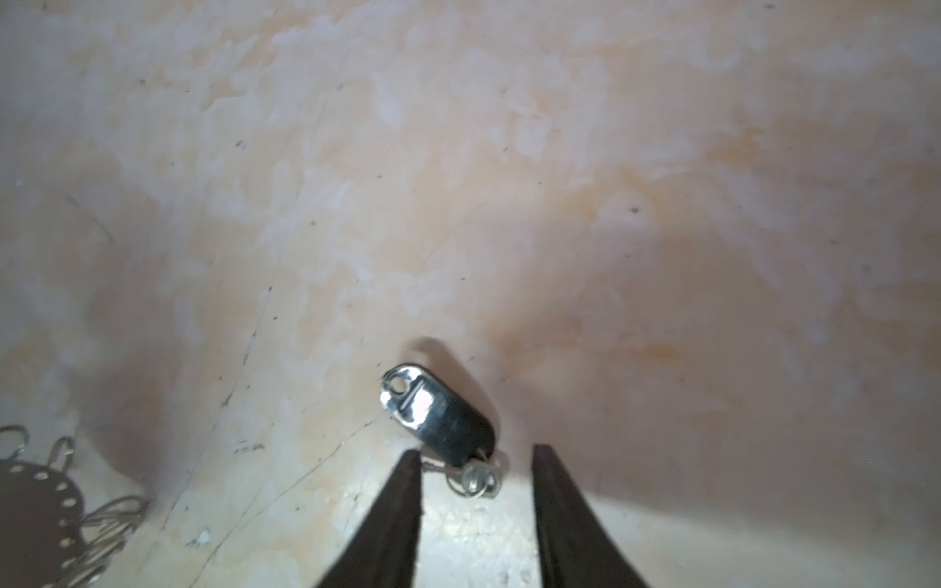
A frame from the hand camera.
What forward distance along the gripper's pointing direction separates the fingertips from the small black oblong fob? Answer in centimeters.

2.5 cm along the approach axis.

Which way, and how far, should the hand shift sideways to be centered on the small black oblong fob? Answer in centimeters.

My estimate is 0.8 cm left.

